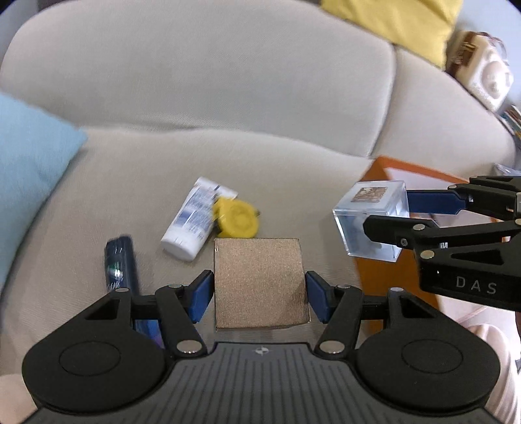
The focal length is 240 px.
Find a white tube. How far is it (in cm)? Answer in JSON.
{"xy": [195, 224], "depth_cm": 26.1}
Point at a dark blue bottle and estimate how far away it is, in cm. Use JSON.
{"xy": [119, 264], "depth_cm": 20.4}
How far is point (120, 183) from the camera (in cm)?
29.0
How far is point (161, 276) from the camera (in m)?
0.239
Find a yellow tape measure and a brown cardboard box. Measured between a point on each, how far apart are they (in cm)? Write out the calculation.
Yellow tape measure: at (237, 218), depth ~ 27.4 cm
Brown cardboard box: at (260, 282), depth ~ 13.1 cm
Difference in the image plane ~ 4.5 cm
Depth difference = 27.4 - 13.1 = 14.3 cm
Distance = sqrt(difference in the image plane**2 + depth difference**2) = sqrt(4.5**2 + 14.3**2) = 15.0 cm
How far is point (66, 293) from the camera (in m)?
0.191
